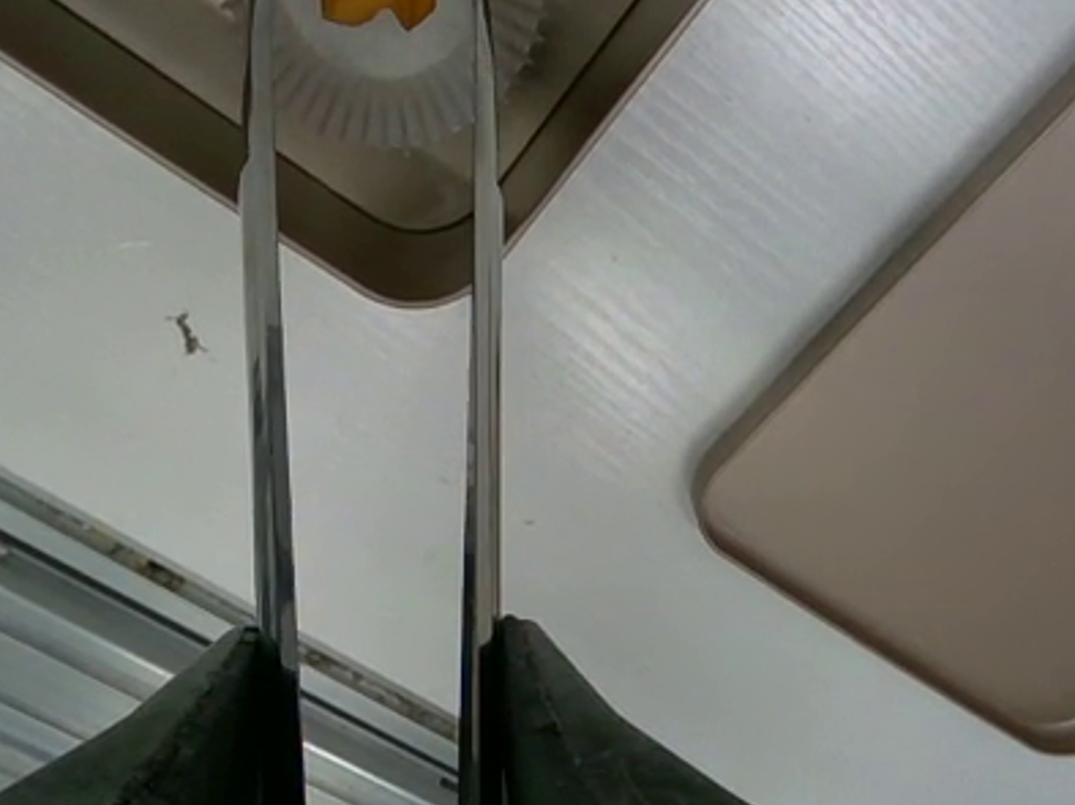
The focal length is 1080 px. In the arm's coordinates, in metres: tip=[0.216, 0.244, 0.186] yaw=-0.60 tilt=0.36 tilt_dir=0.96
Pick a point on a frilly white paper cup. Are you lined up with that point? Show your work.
Frilly white paper cup: at (377, 83)
Going straight down, the gripper lands at: (399, 281)
Error right in the picture: about -0.004 m
Error up in the picture: about 0.052 m
Picture right, in the arm's axes = (cos(yaw), sin(yaw)) = (cos(-0.60), sin(-0.60)) = (0.825, -0.565)
Picture up, in the arm's axes = (-sin(yaw), cos(yaw)) = (0.565, 0.825)
Move = error right * picture right + error up * picture up = -0.004 * (0.825, -0.565) + 0.052 * (0.565, 0.825) = (0.026, 0.045) m
Target = tip + move = (0.216, 0.244) + (0.026, 0.045) = (0.242, 0.289) m
Length of the move = sqrt(0.026^2 + 0.045^2) = 0.052 m
Lined up (within 0.02 m)? 0.052 >= 0.02, so no
